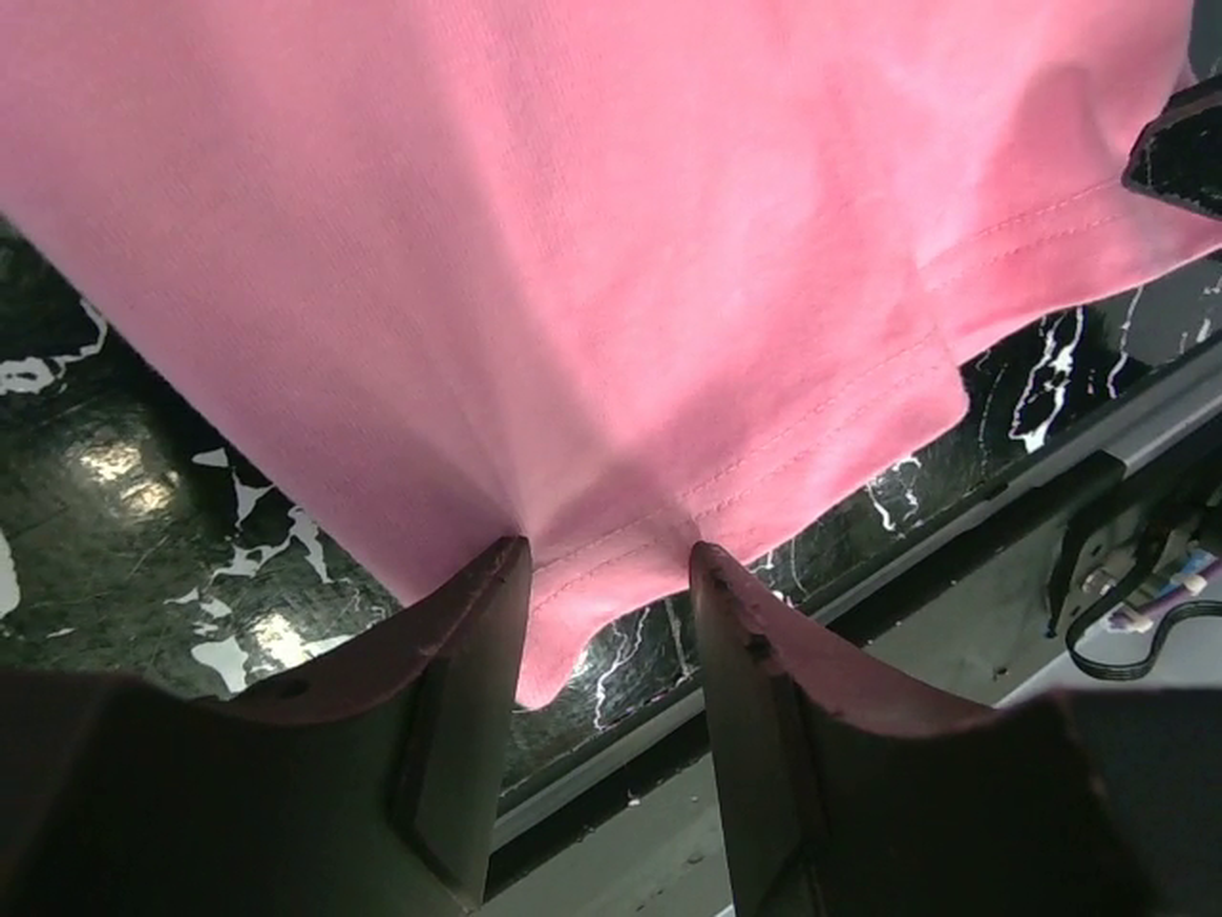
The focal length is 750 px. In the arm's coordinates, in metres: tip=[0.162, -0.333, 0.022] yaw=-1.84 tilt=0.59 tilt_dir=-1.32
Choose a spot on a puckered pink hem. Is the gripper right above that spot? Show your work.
Puckered pink hem: pixel (650, 547)
Where the gripper would land: (598, 555)
Error right in the image ≈ 0.010 m
Error up in the image ≈ 0.000 m
Image right, in the arm's axes = (cos(yaw), sin(yaw)) = (cos(-1.84), sin(-1.84)) = (-0.266, -0.964)
Image up, in the arm's axes = (-sin(yaw), cos(yaw)) = (0.964, -0.266)
Move = error right × image right + error up × image up = 0.010 × (-0.266, -0.964) + 0.000 × (0.964, -0.266) = (-0.003, -0.010) m
New position = tip + move = (0.162, -0.333) + (-0.003, -0.010) = (0.159, -0.343) m
Length of the move = √((-0.003)² + (-0.010)²) = 0.010 m
Lined up (within 0.02 m)? 0.010 < 0.02, so yes
